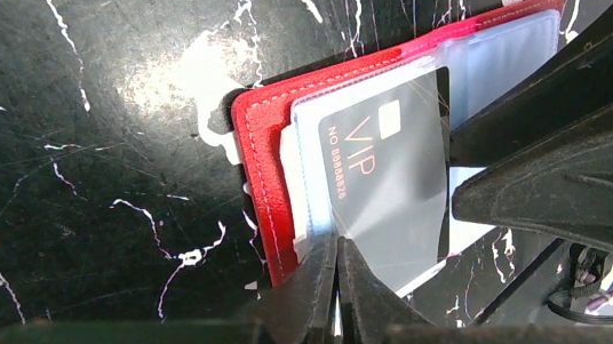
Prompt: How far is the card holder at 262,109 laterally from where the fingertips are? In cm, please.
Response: The left-right offset of the card holder at 262,109 with respect to the end effector is 1.9 cm left.

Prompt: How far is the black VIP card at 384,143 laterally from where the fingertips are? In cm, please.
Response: The left-right offset of the black VIP card at 384,143 with respect to the end effector is 1.6 cm right.

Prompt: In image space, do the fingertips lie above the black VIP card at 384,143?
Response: No.

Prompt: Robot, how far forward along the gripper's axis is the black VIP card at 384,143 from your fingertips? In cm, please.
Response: Projected onto the approach axis, the distance from the fingertips to the black VIP card at 384,143 comes to 2.4 cm.

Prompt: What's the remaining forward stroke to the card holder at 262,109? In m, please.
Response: Moving straight along its axis, the tool tip reaches the level of the card holder at 262,109 after 0.012 m.

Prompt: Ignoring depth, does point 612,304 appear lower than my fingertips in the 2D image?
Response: Yes.

